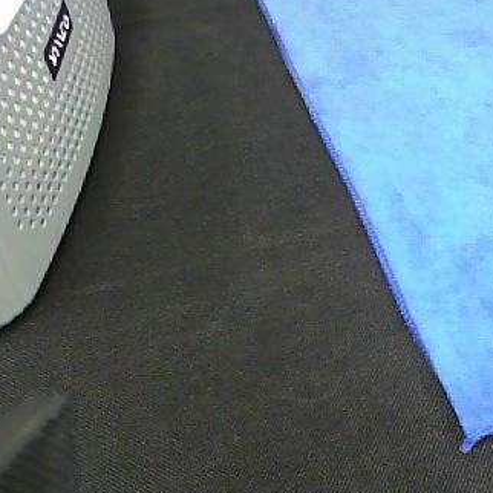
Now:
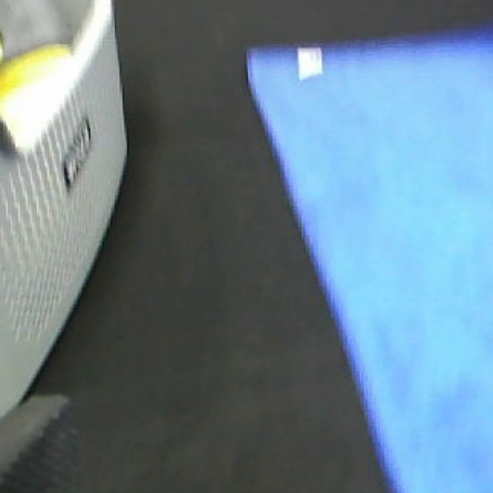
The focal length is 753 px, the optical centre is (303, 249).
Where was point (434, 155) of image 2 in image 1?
[438, 12]
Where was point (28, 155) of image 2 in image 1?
[1, 35]
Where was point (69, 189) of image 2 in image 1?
[54, 72]
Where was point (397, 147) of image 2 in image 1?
[398, 8]
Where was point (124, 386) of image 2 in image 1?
[139, 273]
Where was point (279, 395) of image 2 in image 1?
[295, 268]
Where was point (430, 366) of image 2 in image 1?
[447, 226]
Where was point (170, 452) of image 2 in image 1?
[191, 331]
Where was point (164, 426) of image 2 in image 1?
[183, 307]
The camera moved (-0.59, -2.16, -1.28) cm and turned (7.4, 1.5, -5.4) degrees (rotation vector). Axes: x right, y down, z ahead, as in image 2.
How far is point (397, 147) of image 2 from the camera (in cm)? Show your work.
In image 1: (398, 8)
Lens distortion: small
With the camera's turn undone = (398, 8) rotated by (-7.4, -1.5, 5.4) degrees = (392, 121)
Parallax in y = 121 - 147 = -26 px
Pixels from centre = 121 - 249 = -128 px
Depth = (focal length * move down - pixels from centre * move ahead) / parallax = (753 * (-2.16) - (-128) * (-1.28)) / (-26) = (-1626.48 - 163.84) / (-26) = -1790.32 / (-26) = 68.9 cm
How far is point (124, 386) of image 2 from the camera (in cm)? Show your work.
In image 1: (139, 273)
Lens distortion: small
With the camera's turn undone = (139, 273) rotated by (-7.4, -1.5, 5.4) degrees = (110, 355)
Parallax in y = 355 - 386 = -31 px
Pixels from centre = 355 - 249 = 106 px
Depth = (focal length * move down - pixels from centre * move ahead) / parallax = (753 * (-2.16) - 106 * (-1.28)) / (-31) = (-1626.48 - (-135.68)) / (-31) = -1490.8 / (-31) = 48.1 cm
